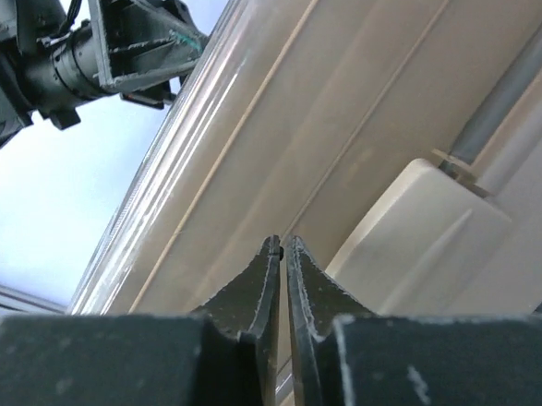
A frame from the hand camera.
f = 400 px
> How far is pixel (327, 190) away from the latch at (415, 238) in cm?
3.9 cm
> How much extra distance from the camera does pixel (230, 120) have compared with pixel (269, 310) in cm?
7.1 cm
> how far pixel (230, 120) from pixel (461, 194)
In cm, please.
9.0 cm
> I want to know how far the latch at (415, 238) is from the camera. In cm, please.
15.0 cm
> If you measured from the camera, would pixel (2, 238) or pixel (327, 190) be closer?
pixel (327, 190)
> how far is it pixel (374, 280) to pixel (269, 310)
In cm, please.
8.7 cm
